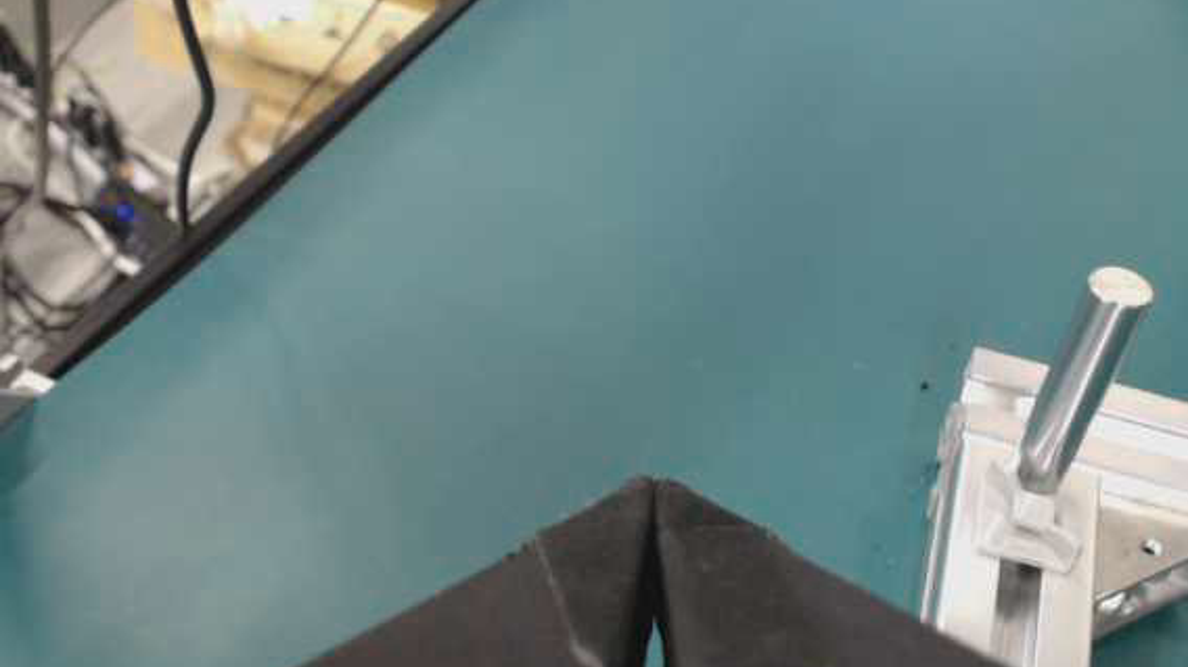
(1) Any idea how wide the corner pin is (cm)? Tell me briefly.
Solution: 1.1 cm or so.
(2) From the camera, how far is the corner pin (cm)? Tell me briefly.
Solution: About 25.7 cm from the camera.
